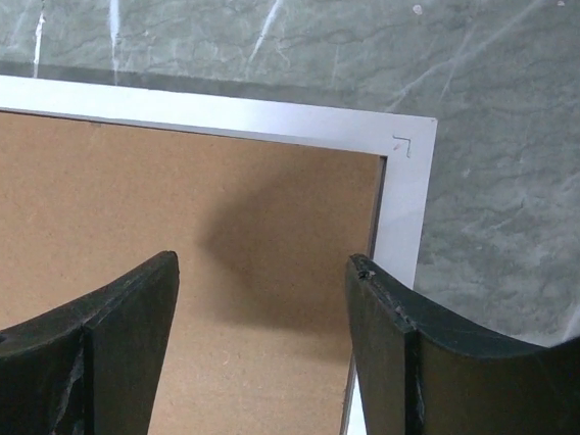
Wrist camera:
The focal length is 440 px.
Question: Any idea how far the surface at column 214, row 237 is from the surface at column 348, row 278? Roughly is fine. Say it as you would aloud.
Answer: six centimetres

Question: Find the distance between the surface at column 351, row 57 and the camera. Roughly is fine. Say it as you would aloud.
Answer: seventeen centimetres

Question: is the surface at column 153, row 198 nearer to camera compared to the surface at column 348, row 278
Write 1 for yes and 0 for no.
Answer: 0

Question: Distance from camera to the surface at column 214, row 237: does it exceed 30 centimetres? Write 1 for yes and 0 for no.
Answer: 0

Question: Tell me how far into the scene the surface at column 203, row 345 sits, measured from the camera. Roughly is fine. Say it as you would aloud.
Answer: seventeen centimetres

Question: Let me know the depth of the surface at column 255, row 211. Roughly is fine. Say it as you would aloud.
Answer: seventeen centimetres

Question: What's the distance to the surface at column 50, row 199 from the camera position? Roughly is fine. Say it as you would aloud.
Answer: eighteen centimetres

